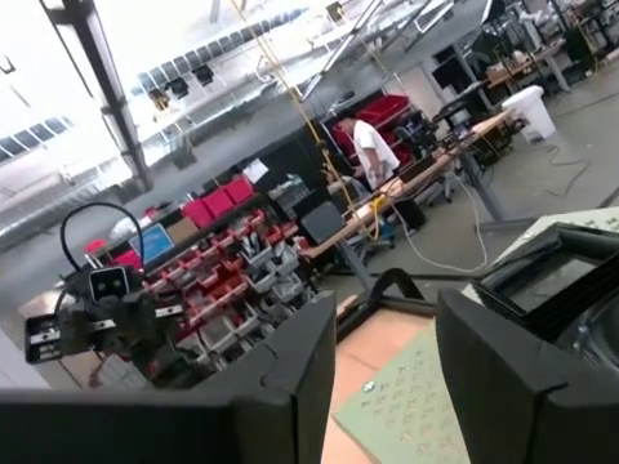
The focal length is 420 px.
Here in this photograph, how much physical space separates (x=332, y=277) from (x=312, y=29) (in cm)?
282.0

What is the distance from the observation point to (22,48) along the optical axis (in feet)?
9.83

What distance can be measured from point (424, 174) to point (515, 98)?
279.7cm

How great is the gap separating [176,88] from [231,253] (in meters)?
2.54

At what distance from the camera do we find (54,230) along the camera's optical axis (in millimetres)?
4570

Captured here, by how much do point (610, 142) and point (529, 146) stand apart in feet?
4.55

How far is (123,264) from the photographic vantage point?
0.60 m

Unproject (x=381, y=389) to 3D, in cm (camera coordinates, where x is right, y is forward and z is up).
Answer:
(4.4, 25.3, -9.7)

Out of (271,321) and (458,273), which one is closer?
(271,321)

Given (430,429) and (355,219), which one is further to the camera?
(355,219)

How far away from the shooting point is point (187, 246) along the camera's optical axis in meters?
2.33

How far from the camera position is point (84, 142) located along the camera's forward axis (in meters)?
4.06

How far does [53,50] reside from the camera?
3.14 metres

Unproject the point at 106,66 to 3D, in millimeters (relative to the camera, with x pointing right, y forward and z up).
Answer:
(-1327, 2855, 1089)

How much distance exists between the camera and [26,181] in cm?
401.5

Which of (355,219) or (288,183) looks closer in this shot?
(355,219)

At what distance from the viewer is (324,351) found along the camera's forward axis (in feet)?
0.26
